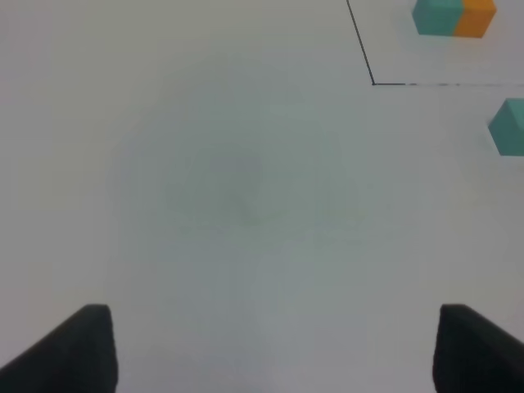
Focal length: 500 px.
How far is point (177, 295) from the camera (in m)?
0.360
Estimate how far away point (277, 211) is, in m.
0.407
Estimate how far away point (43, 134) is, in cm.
43.8
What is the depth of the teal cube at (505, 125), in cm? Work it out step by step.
Actual span: about 5.0 cm
Endpoints: (505, 99), (505, 155)
Span in the image = 155 - 99 = 56 px
Depth = focal length * actual span / span in the image = 500 * 5.0 / 56 = 44.6 cm
